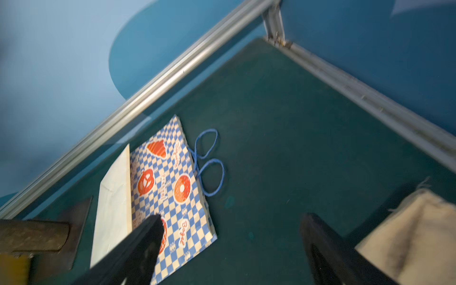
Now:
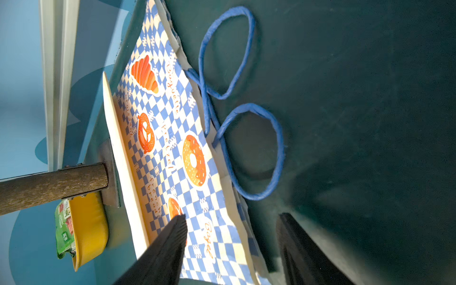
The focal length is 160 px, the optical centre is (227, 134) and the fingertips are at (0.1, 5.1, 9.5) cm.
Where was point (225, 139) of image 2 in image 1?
[201, 175]
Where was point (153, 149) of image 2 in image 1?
[149, 191]
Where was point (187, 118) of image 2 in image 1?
[183, 167]
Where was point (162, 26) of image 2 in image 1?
[178, 129]
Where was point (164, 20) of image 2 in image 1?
[180, 126]
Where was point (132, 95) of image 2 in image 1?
[142, 159]
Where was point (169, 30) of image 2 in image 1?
[181, 130]
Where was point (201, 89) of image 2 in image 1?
[195, 154]
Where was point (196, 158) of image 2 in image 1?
[184, 186]
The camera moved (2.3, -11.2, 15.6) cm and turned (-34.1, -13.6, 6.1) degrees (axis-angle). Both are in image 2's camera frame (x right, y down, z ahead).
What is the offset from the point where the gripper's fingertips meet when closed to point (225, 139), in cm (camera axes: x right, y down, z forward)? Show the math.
Match in image 1: (201, 175)
Lens distortion: small, but non-square pixels can throw off triangulation
Depth ≈ 12.9 cm
Right of the camera = (x - centre x) · depth / focal length = (225 - 227) · 12.9 / 160 = -0.2 cm
Down from the camera = (y - centre y) · depth / focal length = (139 - 134) · 12.9 / 160 = 0.4 cm
From the fingertips = (right, down, depth) - fingertips = (-0.2, 0.4, 12.9) - (0.1, 5.1, 9.5) = (-0.3, -4.7, 3.4) cm
If I closed now, would that point be between the fingertips? no
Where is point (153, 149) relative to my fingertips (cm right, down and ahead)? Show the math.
Match in image 1: (149, 191)
Lens distortion: small, but non-square pixels can throw off triangulation
Depth ≈ 20.0 cm
Right of the camera ≈ -9.3 cm
Down from the camera ≈ 1.7 cm
From the fingertips = (right, down, depth) - fingertips = (-9.3, 1.7, 20.0) - (0.1, 5.1, 9.5) = (-9.4, -3.4, 10.5) cm
If I closed now, would that point be between the fingertips? no
